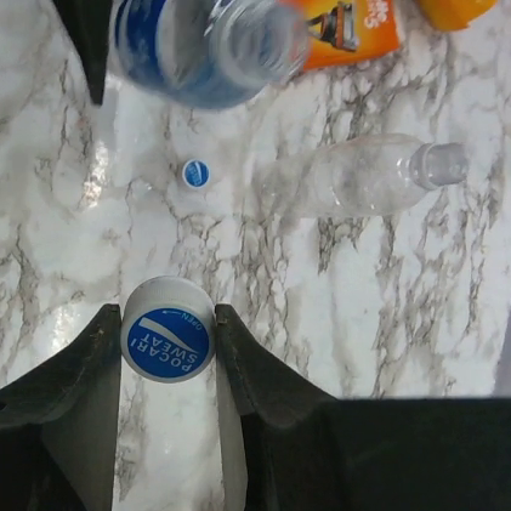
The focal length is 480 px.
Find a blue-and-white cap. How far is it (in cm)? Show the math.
Position in the image: (168, 345)
Endpoints: (165, 381), (170, 278)
Size in pixels = sqrt((170 - 165)^2 + (381 - 278)^2) = 103 px
Actual size ≈ 3.1 cm
Distance from the camera = focal length * actual size / size in pixels = 480 * 3.1 / 103 = 14.4 cm
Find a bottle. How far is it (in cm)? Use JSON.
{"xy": [193, 27], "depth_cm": 18.3}
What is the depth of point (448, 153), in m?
0.309
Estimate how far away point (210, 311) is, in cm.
14.1
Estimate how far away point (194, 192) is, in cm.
46.7
